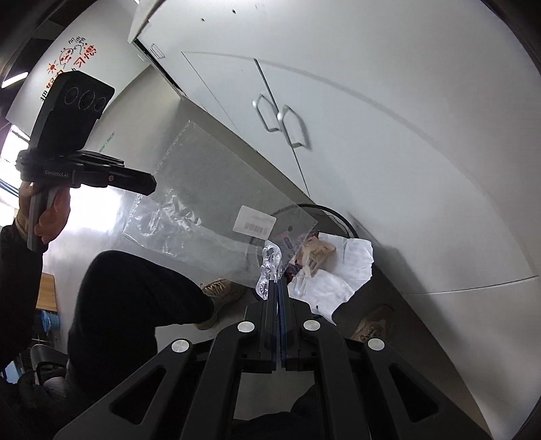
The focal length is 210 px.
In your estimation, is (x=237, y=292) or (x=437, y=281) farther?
(x=237, y=292)

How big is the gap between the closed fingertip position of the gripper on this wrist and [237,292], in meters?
0.575

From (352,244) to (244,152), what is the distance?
708mm

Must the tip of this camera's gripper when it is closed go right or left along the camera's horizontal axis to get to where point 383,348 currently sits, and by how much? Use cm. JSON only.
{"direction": "right", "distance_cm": 4.0}

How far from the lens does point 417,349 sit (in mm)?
479

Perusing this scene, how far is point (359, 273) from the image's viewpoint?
1.298 feet

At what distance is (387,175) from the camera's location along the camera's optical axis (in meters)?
0.213

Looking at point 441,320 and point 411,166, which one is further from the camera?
point 441,320

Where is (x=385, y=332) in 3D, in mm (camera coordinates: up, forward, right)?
(-310, 531, 356)

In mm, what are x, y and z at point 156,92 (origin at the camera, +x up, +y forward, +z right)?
(1611, 1702, -1321)

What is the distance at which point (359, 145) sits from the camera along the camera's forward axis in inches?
8.47

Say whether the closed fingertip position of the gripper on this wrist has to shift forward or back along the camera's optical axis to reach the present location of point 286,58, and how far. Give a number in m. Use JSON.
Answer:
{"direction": "forward", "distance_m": 0.035}

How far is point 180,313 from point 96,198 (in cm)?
171.0

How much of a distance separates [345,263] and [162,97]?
2.219m

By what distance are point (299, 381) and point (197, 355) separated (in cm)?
64.0

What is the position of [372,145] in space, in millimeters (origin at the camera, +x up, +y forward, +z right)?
(96, 194, 109)

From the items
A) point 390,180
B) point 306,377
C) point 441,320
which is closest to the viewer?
point 390,180

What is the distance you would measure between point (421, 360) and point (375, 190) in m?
0.625

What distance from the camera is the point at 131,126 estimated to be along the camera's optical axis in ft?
5.198

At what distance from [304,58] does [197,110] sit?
137.7 cm

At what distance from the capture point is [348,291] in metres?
0.384

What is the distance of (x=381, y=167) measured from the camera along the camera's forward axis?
213 millimetres

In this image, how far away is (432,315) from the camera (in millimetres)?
366

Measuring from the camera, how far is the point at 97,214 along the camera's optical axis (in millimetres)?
1279

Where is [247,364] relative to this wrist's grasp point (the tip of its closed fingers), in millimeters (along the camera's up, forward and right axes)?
(-12, -62, -10)

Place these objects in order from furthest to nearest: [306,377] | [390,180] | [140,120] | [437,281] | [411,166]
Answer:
[140,120] → [306,377] → [437,281] → [390,180] → [411,166]

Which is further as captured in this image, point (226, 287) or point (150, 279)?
point (226, 287)
